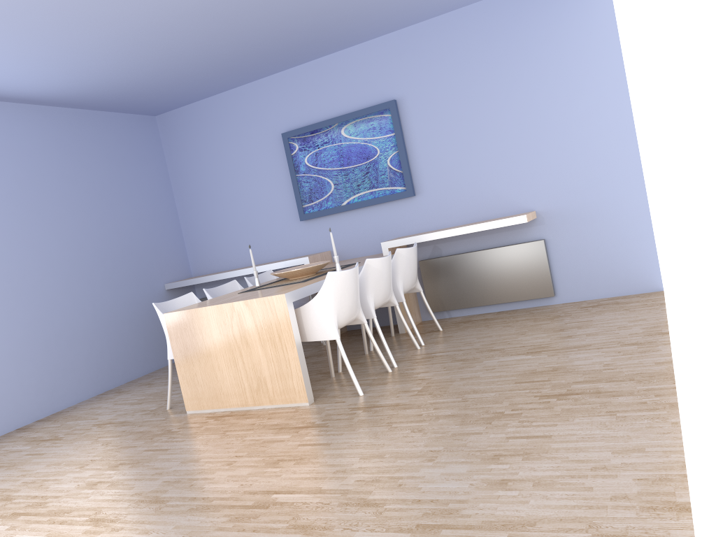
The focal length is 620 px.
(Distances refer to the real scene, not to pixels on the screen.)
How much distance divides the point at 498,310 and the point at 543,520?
12.4 ft

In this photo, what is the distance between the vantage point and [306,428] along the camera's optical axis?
135 inches

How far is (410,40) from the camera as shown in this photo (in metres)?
5.62

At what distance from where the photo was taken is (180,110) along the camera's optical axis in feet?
22.4

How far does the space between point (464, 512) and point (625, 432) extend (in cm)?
83

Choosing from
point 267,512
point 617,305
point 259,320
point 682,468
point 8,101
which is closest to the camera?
point 682,468

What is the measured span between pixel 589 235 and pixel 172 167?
4.49 m

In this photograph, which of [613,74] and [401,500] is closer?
[401,500]

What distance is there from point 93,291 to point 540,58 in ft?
14.9

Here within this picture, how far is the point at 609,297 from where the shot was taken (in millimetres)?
5248

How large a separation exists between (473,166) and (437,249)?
0.84m

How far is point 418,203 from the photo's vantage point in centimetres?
583

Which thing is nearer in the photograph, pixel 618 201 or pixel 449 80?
pixel 618 201

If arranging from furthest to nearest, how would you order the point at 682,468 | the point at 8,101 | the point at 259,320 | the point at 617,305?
the point at 8,101
the point at 617,305
the point at 259,320
the point at 682,468

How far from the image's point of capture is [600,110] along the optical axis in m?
5.05

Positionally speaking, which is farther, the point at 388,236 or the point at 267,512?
the point at 388,236

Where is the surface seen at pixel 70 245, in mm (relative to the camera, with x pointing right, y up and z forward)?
(-2642, 209, 5708)

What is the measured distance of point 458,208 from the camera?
18.6ft

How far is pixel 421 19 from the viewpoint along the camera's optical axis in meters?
5.50

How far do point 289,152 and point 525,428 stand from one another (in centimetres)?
421

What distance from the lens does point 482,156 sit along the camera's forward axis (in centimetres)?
551

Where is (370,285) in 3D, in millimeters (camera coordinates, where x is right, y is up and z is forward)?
(93, -123, 4438)

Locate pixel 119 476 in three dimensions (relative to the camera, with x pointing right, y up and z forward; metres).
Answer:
(-1.26, -1.10, 3.28)
